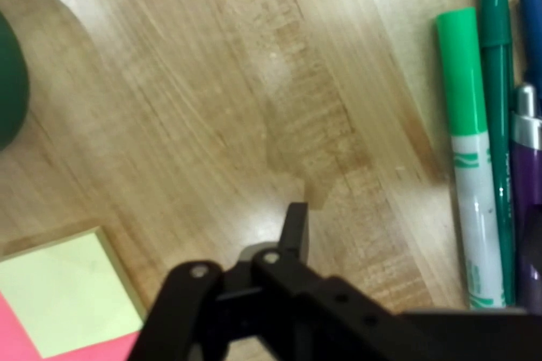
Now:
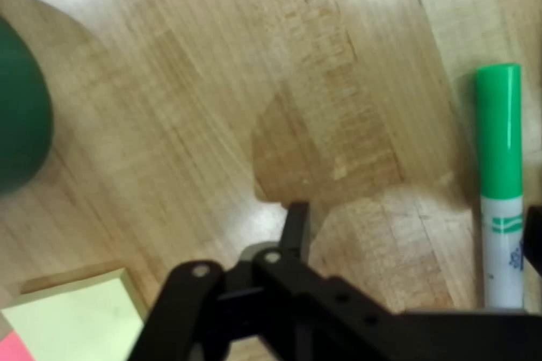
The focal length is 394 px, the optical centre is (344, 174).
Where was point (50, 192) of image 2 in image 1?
[28, 154]
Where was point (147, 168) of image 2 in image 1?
[117, 128]
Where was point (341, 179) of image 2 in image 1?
[296, 131]
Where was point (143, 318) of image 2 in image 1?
[118, 271]
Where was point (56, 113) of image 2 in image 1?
[30, 78]
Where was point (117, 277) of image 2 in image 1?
[92, 233]
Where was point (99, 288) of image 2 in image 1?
[76, 243]
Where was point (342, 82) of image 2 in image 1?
[292, 40]
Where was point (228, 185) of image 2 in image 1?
[192, 141]
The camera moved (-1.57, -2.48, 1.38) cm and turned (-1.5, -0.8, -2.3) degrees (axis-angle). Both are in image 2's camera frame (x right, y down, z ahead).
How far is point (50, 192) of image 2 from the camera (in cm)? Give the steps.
In image 1: (28, 154)
Lens distortion: small
Corrected for the turn = (28, 154) rotated by (1.5, 0.8, 2.3) degrees = (38, 131)
Parallax in y = 131 − 192 = -61 px
Pixels from centre = 131 − 174 = -43 px
Depth = (focal length × move down − pixels from centre × move ahead) / parallax = (394 × (-2.48) − (-43) × 1.38) / (-61) = (-977.12 − (-59.34)) / (-61) = -917.78 / (-61) = 15.0 cm
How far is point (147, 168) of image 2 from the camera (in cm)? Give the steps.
In image 1: (117, 128)
Lens distortion: small
Corrected for the turn = (117, 128) rotated by (1.5, 0.8, 2.3) degrees = (126, 109)
Parallax in y = 109 − 168 = -59 px
Pixels from centre = 109 − 174 = -65 px
Depth = (focal length × move down − pixels from centre × move ahead) / parallax = (394 × (-2.48) − (-65) × 1.38) / (-59) = (-977.12 − (-89.7)) / (-59) = -887.42 / (-59) = 15.0 cm
